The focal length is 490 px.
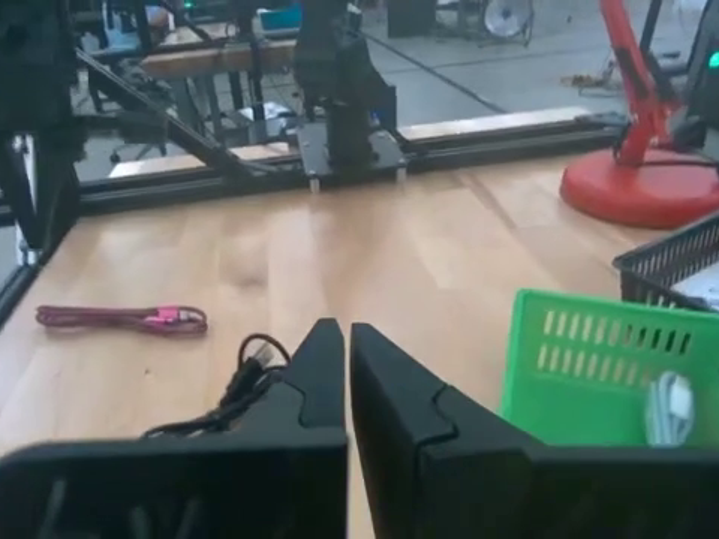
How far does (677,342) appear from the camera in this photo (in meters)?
0.29

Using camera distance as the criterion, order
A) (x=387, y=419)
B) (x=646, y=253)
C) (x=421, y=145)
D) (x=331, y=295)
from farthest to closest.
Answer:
(x=421, y=145) > (x=331, y=295) > (x=646, y=253) > (x=387, y=419)

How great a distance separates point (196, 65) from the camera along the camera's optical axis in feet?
5.83

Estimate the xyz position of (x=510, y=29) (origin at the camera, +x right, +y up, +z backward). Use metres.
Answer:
(1.330, 2.142, -4.422)

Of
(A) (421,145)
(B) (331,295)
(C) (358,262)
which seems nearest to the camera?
(B) (331,295)

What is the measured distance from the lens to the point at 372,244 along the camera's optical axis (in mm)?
482

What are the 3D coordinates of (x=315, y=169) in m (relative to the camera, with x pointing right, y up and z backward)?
(-0.055, 0.123, -0.595)

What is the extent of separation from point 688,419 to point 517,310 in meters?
0.10

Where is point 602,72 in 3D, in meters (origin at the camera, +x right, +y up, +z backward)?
(1.793, 1.461, -3.739)

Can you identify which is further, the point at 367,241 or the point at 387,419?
the point at 367,241

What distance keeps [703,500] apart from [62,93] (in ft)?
1.19

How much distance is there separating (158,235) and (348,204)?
8.54 inches

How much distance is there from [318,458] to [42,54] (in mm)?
350

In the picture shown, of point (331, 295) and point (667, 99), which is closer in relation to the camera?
point (331, 295)

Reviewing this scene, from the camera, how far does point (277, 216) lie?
0.55 metres

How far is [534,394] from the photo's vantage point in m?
0.31

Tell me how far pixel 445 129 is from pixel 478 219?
0.29 meters

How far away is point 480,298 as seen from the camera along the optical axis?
400 millimetres

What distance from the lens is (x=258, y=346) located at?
0.36 meters

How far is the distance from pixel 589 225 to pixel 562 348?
0.23 m

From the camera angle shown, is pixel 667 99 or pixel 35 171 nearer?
pixel 35 171

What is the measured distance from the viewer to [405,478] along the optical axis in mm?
66

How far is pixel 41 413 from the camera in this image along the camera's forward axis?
30.9 cm
